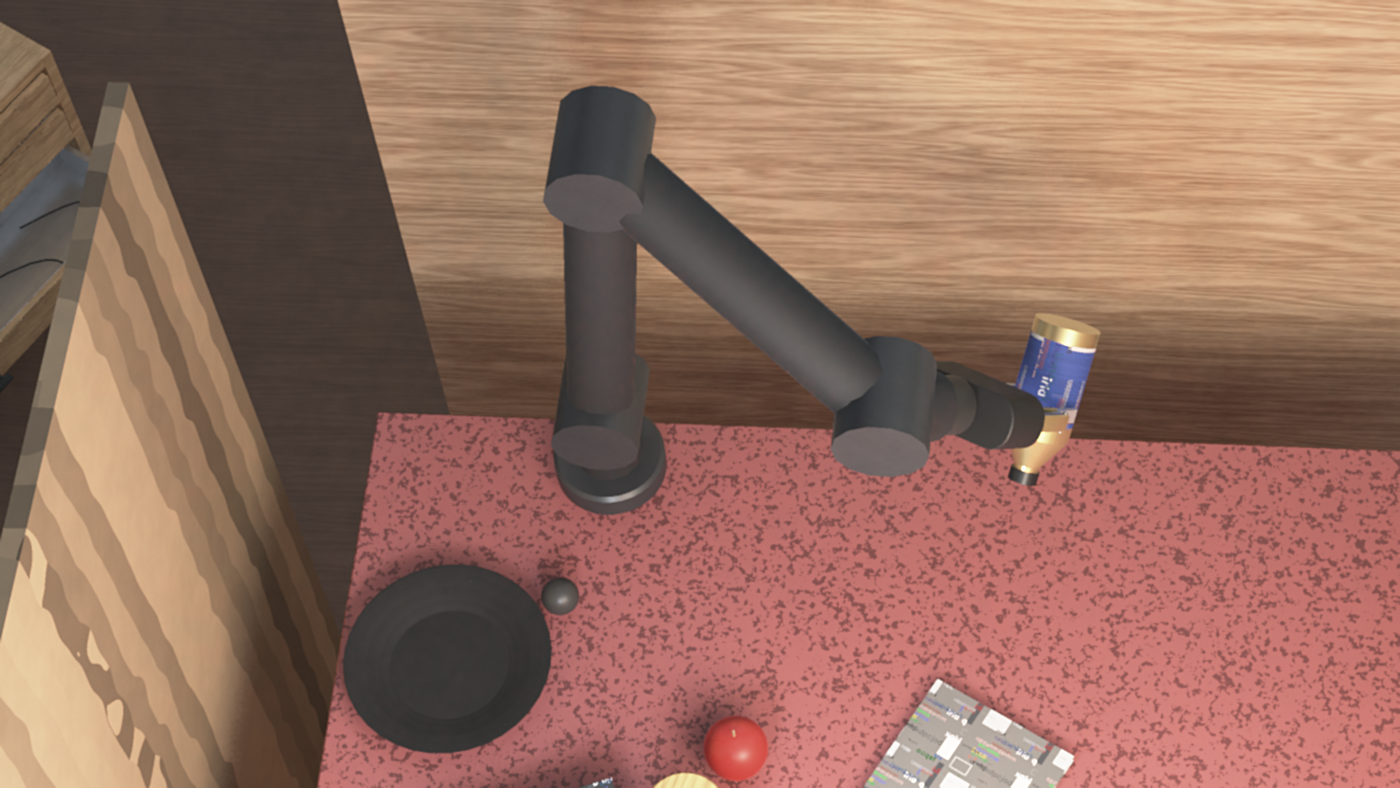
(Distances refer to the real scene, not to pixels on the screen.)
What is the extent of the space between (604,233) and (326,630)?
3.598ft

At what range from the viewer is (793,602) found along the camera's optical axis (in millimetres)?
2980

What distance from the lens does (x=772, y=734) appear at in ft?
9.530

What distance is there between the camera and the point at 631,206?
256.4 cm

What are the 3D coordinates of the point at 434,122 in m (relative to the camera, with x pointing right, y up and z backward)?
(-0.284, 0.290, -3.084)

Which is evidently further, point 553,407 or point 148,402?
point 553,407

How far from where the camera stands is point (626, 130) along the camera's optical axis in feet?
8.405

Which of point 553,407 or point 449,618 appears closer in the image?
point 449,618

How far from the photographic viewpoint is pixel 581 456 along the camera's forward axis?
296.3 cm

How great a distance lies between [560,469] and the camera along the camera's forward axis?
9.975 feet

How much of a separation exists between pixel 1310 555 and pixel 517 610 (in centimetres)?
81.8

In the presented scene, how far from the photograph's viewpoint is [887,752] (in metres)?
2.876

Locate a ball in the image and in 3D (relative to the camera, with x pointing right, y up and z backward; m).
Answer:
(560, 596), at (-0.143, -0.208, -2.960)

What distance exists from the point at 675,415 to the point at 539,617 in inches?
25.57

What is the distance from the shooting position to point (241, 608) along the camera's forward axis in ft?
10.335

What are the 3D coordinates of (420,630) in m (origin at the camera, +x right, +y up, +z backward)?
(-0.289, -0.245, -2.987)

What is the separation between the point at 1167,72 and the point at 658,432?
2.127 ft

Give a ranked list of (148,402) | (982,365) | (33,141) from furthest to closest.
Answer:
(33,141) → (982,365) → (148,402)
